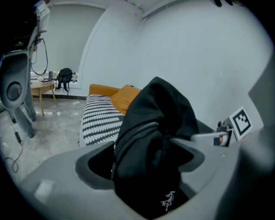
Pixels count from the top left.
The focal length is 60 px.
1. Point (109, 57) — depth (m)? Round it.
1.11 m, roughly.
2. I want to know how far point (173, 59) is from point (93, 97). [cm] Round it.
I get 104 cm.
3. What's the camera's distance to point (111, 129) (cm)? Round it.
It's 39 cm away.
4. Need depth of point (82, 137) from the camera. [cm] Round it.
Approximately 28 cm.
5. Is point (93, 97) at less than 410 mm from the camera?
No.
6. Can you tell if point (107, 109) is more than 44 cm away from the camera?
Yes.
